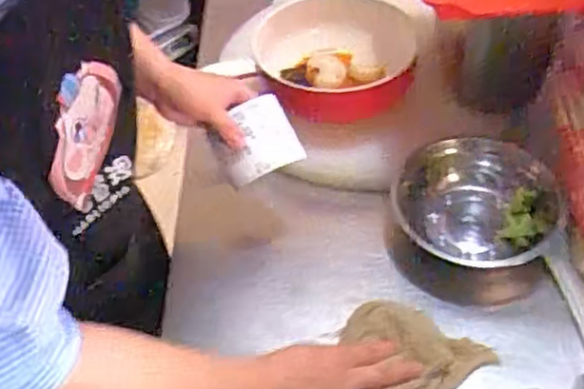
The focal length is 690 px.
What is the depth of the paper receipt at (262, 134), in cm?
73.7
